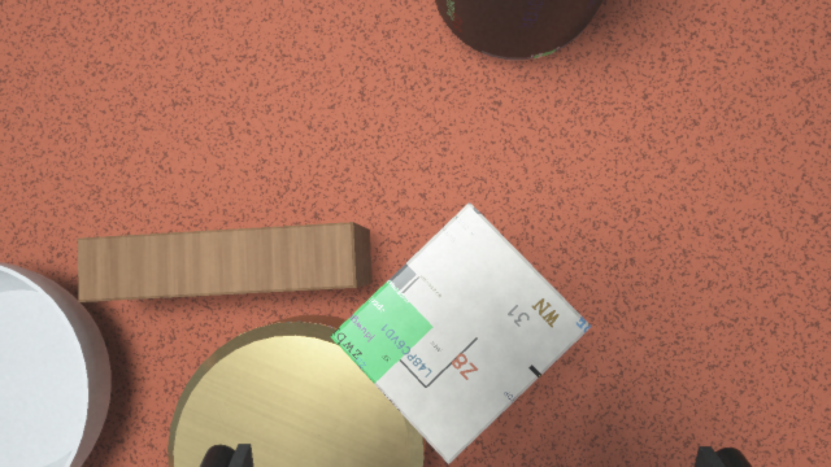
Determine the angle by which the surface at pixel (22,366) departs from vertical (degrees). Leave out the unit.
90
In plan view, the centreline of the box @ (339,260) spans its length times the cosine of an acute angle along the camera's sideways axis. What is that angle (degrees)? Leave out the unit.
3
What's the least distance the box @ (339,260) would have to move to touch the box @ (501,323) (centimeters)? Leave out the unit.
0.8
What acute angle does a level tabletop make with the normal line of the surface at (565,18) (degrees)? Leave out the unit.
0
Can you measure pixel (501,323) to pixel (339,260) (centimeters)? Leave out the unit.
6.8
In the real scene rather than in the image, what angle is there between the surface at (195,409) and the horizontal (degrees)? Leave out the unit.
0
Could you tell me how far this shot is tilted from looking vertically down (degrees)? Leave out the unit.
4
